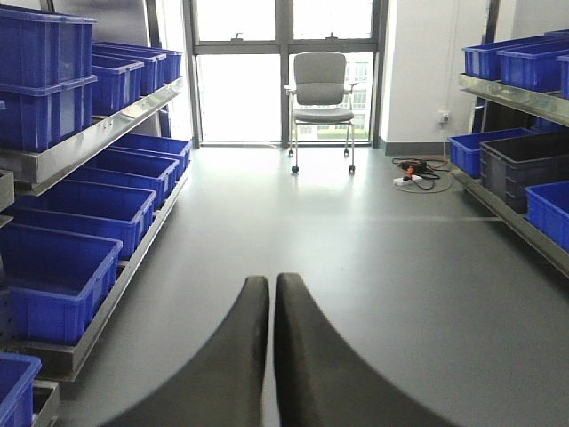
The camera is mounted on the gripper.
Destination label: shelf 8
Q1. the depth at the wheeled office chair near [320, 93]?
A1. 358 centimetres

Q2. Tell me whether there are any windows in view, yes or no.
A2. Yes, there are windows at the far end of the room.

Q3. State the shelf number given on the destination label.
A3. The destination label gives shelf 8.

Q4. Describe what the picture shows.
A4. A room with a smooth grey floor has shelves of mostly blue plastic bins along both sides, a grey chair in front of tall windows, and dark gripper fingers at the bottom edge.

Q5. Work out whether the surface at [373, 144] or the surface at [380, 323] is the more distant one.
A5. the surface at [373, 144]

